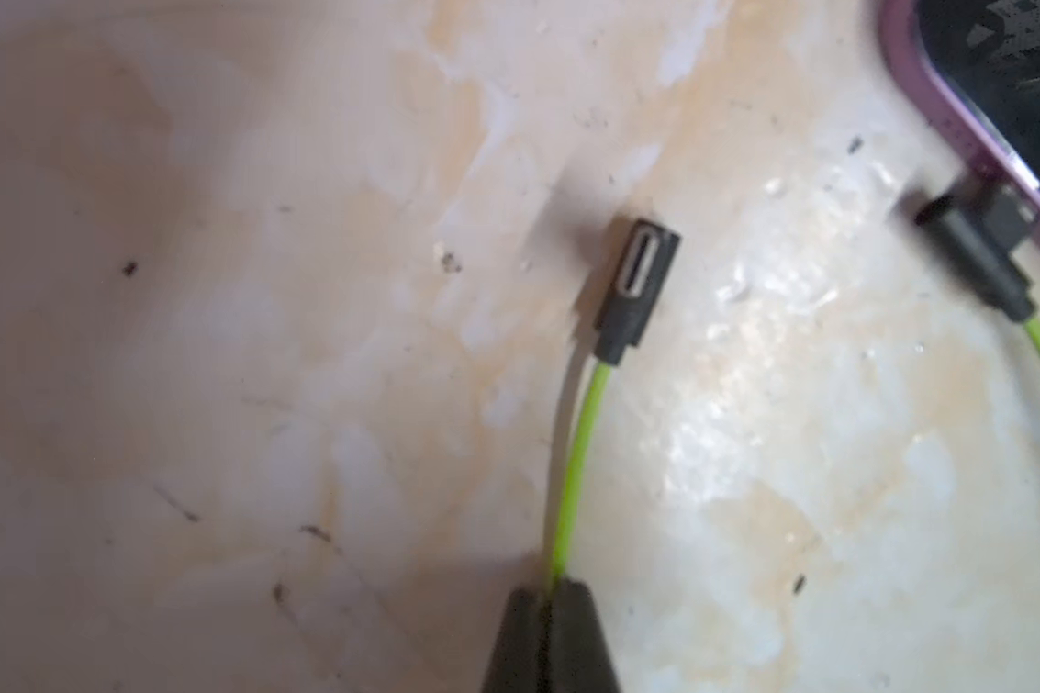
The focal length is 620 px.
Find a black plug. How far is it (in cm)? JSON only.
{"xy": [654, 242], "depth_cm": 8.8}
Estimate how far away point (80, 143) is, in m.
0.086
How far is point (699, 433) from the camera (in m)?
0.098
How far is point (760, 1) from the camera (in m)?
0.092
